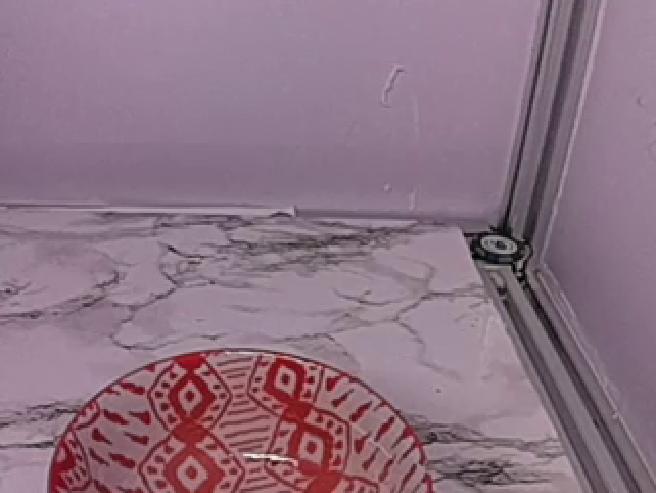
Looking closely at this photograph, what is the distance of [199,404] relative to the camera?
255 mm

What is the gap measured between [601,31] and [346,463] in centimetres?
32.4

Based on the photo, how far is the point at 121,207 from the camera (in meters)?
0.49

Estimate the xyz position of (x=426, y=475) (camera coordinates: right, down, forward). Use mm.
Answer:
(30, 71, 210)

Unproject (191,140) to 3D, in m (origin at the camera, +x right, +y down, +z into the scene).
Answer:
(-0.095, -0.073, 0.480)

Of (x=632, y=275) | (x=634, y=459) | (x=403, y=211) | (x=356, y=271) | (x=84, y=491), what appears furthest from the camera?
(x=403, y=211)

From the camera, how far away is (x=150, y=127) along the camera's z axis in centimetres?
47.4

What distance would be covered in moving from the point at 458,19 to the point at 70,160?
288 millimetres

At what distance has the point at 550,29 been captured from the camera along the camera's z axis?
0.44 m

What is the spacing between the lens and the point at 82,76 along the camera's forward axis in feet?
1.49

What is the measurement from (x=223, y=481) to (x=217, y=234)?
0.709ft

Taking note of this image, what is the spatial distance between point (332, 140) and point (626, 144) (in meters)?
0.20

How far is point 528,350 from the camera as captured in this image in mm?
377

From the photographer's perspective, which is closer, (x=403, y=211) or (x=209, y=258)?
(x=209, y=258)

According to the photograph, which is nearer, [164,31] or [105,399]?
[105,399]

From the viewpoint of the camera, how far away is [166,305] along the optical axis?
373 millimetres

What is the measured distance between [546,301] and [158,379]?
27.9 cm

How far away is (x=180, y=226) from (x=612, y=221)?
0.27 meters

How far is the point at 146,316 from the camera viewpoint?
363 millimetres

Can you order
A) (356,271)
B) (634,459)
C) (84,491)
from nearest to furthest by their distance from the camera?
(84,491) < (634,459) < (356,271)

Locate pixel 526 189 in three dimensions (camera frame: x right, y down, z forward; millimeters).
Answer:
(144, -42, 497)

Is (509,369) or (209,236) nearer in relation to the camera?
(509,369)

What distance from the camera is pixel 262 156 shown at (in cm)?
49.0
